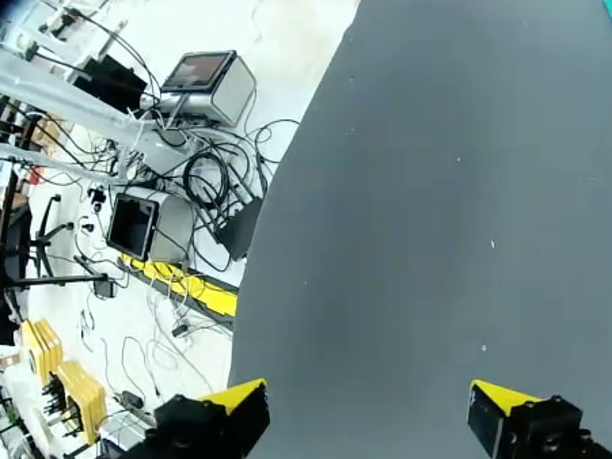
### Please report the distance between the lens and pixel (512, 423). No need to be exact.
about 2 in

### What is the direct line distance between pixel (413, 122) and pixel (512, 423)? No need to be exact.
about 11 in

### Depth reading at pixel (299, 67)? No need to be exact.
about 41 in

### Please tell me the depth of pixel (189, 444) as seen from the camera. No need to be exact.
about 2 in

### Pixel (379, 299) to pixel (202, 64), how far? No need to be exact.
about 41 in

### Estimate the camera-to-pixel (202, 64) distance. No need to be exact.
about 34 in

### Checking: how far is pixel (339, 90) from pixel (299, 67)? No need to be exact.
about 36 in

